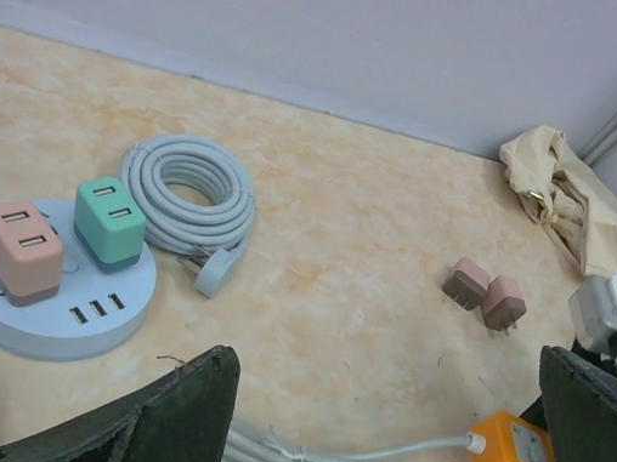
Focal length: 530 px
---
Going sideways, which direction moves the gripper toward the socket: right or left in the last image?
left
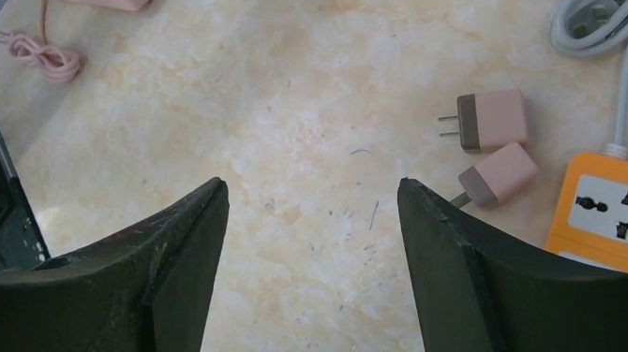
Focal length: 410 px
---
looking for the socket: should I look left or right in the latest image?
right
